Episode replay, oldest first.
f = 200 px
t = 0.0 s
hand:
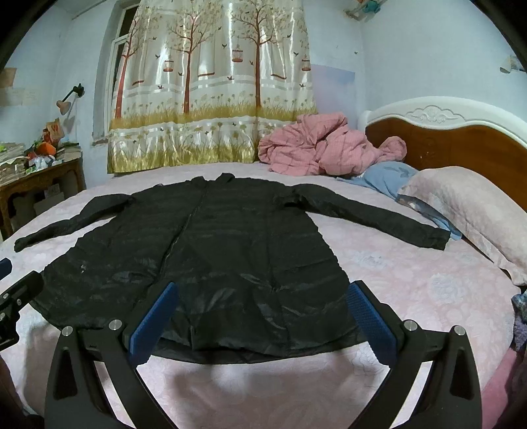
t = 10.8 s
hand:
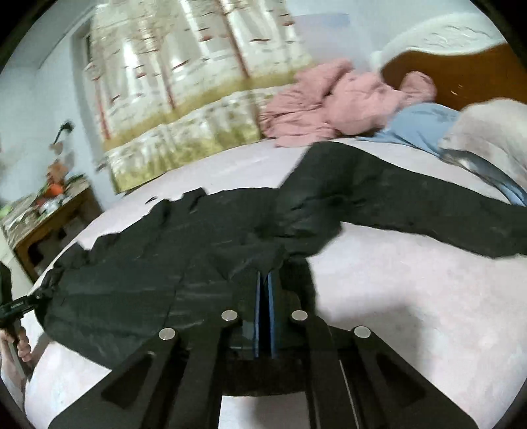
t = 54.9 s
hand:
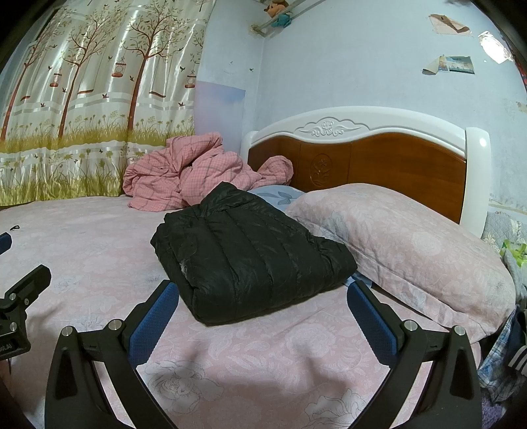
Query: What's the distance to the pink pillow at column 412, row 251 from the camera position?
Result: 26.8 cm.
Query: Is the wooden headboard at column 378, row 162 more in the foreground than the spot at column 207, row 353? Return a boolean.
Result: False
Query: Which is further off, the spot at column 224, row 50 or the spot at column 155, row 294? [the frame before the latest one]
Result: The spot at column 224, row 50.
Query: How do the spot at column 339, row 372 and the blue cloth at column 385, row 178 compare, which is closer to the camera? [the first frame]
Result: The spot at column 339, row 372.
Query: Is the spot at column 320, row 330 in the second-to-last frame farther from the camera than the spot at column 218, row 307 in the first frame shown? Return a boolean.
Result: False
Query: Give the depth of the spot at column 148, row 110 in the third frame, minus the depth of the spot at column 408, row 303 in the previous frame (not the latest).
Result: 85.0 cm.
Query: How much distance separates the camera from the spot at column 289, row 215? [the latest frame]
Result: 51.9 cm.
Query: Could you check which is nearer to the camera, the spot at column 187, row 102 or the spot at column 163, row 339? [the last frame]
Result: The spot at column 163, row 339.
